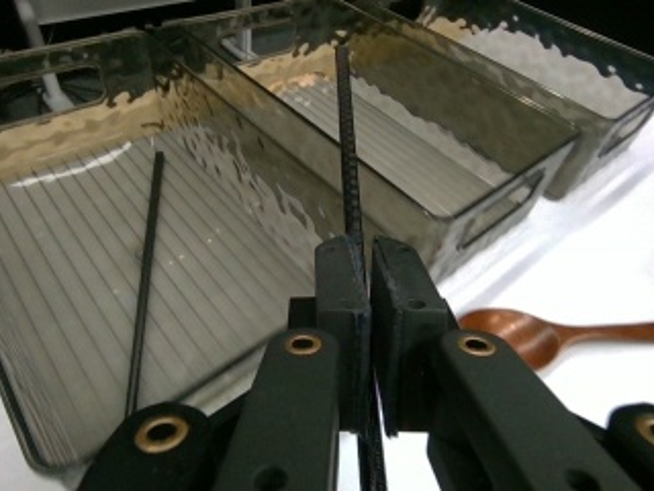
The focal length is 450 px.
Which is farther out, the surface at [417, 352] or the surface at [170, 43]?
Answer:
The surface at [170, 43].
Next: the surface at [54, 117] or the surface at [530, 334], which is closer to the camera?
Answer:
The surface at [530, 334].
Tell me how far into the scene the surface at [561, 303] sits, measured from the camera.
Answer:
11.5 inches.
